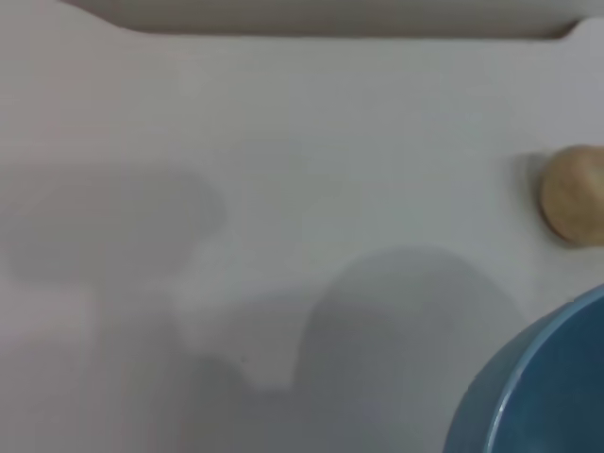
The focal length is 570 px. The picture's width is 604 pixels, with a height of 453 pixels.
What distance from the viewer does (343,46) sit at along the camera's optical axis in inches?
13.89

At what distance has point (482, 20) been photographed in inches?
16.22

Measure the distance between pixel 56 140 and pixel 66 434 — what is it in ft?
0.421

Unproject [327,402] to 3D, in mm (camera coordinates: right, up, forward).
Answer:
(15, -79, 262)

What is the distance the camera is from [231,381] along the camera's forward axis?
0.250 m

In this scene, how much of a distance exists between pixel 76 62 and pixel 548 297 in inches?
11.17

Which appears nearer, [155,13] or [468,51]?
[155,13]

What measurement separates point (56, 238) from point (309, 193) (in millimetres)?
124

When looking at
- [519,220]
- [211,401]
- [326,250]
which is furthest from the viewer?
[519,220]

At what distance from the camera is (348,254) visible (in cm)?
29.6

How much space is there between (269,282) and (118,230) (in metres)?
0.073

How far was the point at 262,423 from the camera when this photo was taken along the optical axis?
0.814 feet

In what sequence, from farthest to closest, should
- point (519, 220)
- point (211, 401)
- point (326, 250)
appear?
1. point (519, 220)
2. point (326, 250)
3. point (211, 401)

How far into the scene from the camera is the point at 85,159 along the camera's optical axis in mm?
265

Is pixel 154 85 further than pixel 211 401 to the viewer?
Yes

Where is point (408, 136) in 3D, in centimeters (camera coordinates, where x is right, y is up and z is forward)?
(6.7, 5.5, 34.3)

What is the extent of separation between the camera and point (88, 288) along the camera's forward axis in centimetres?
24.4

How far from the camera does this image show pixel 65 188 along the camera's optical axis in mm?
257

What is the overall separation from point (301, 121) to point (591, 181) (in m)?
0.171

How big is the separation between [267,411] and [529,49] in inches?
12.69

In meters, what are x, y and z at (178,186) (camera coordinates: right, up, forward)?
(-0.056, 0.021, 0.277)

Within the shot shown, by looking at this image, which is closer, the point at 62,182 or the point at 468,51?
the point at 62,182

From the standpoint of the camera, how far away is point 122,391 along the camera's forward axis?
0.765 ft
